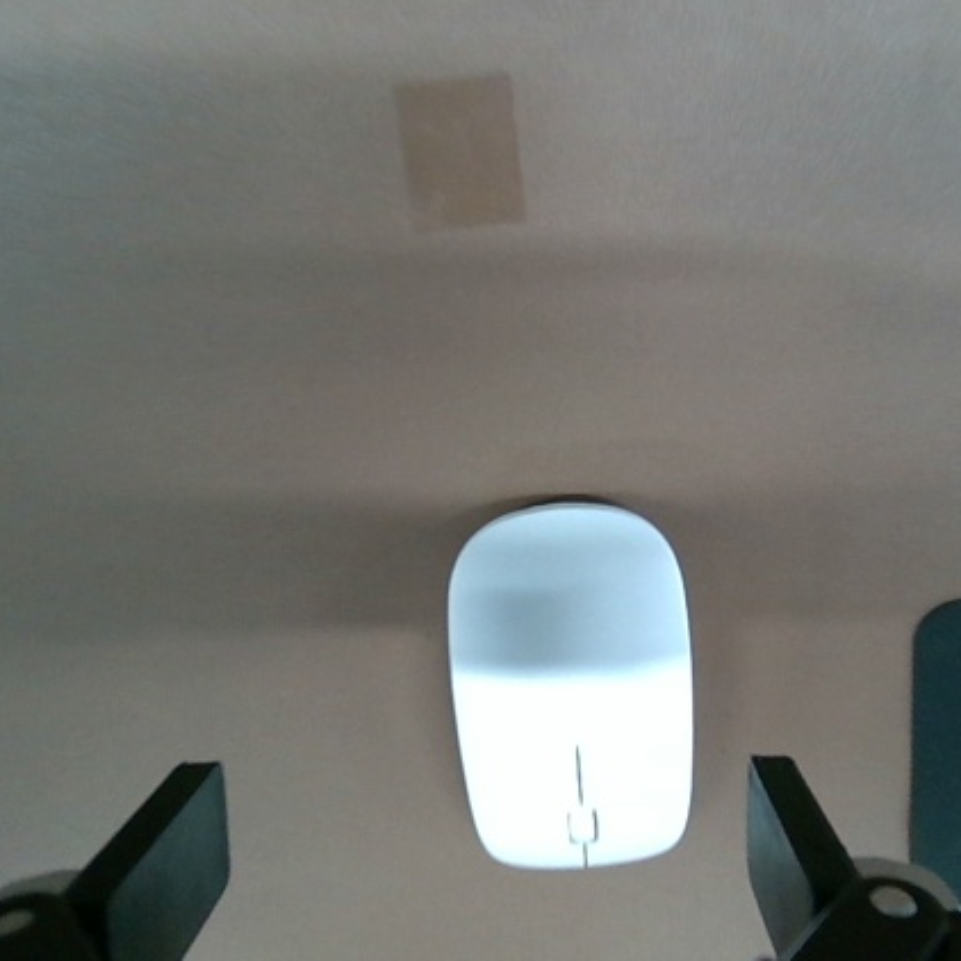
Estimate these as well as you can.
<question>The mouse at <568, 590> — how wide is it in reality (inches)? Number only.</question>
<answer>2</answer>
